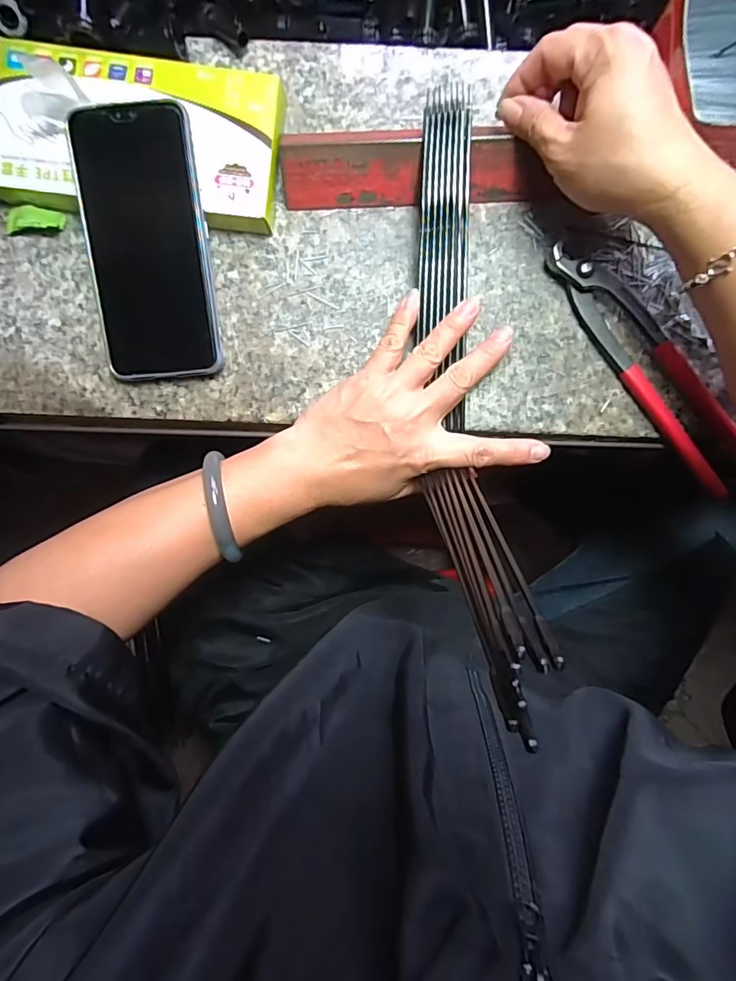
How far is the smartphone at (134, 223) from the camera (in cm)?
29.7
